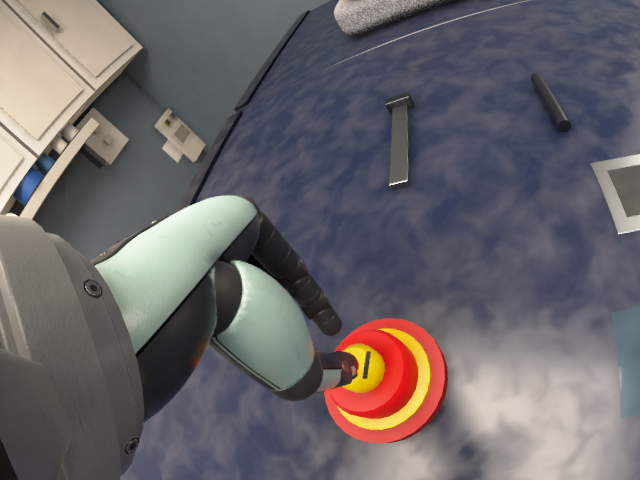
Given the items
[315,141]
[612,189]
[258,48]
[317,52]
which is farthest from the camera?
[258,48]

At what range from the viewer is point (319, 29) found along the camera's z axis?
3.065 ft

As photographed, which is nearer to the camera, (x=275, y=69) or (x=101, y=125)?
(x=275, y=69)

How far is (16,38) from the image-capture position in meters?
0.91

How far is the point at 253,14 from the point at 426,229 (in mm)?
1778

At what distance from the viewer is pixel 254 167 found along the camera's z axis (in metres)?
0.57

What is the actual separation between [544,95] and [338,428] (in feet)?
1.29

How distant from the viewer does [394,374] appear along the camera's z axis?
0.20m

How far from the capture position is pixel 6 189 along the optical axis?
37.51 inches

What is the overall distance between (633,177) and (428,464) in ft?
0.95

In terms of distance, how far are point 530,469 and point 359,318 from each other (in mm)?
190

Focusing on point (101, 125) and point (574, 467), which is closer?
point (574, 467)

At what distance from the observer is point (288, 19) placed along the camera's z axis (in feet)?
4.89

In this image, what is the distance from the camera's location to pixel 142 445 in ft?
1.11

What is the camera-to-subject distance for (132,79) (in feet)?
6.33

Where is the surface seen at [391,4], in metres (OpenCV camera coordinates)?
(0.159, -0.524, 0.583)

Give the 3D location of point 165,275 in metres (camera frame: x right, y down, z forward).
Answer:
(-0.035, 0.008, 0.068)

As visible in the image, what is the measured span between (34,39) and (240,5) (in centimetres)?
117.6

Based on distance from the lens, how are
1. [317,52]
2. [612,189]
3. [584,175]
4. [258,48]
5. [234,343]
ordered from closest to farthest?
[234,343], [612,189], [584,175], [317,52], [258,48]

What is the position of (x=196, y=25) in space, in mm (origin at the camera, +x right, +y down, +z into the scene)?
(-737, -1280, 1558)

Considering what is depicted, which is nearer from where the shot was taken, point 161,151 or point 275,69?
point 275,69

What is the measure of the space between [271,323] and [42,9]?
2.20 m

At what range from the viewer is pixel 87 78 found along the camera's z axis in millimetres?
1316
